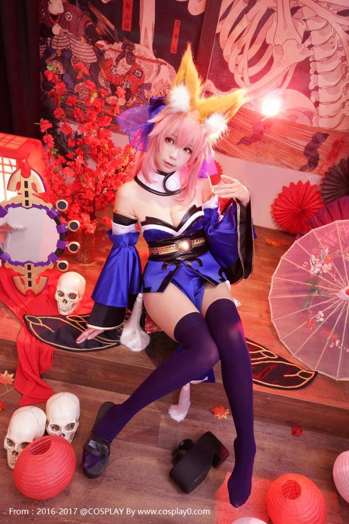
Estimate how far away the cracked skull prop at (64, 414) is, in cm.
125.7
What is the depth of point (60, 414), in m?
1.201
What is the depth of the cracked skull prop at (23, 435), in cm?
118.4
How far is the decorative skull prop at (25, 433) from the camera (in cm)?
118.4
